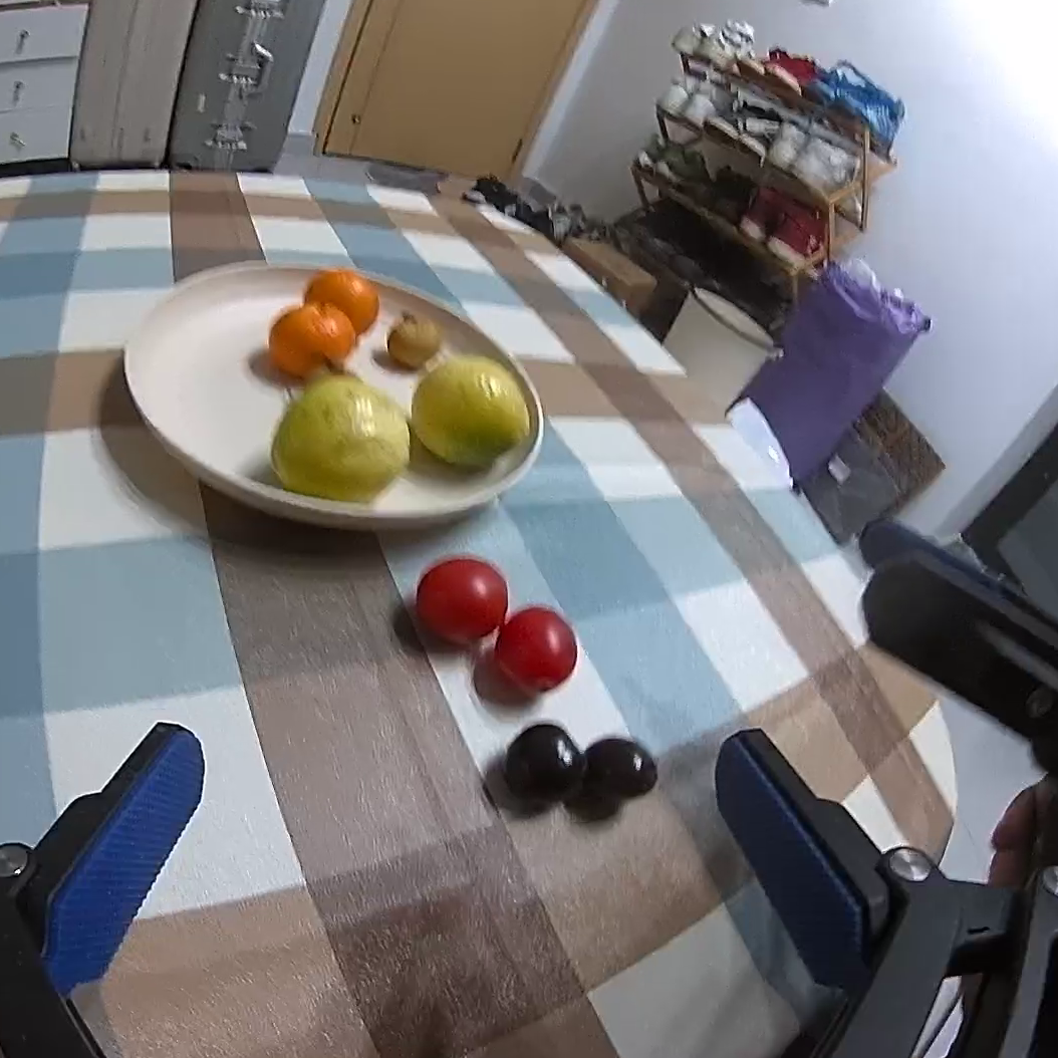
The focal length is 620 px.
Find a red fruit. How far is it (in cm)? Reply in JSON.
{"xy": [462, 599], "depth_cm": 20.4}
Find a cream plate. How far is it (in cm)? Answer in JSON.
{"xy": [205, 386], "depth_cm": 25.9}
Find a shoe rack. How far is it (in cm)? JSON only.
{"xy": [840, 210], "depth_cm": 116.1}
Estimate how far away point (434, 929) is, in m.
0.15
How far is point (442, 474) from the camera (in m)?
0.27
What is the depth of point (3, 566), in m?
0.17
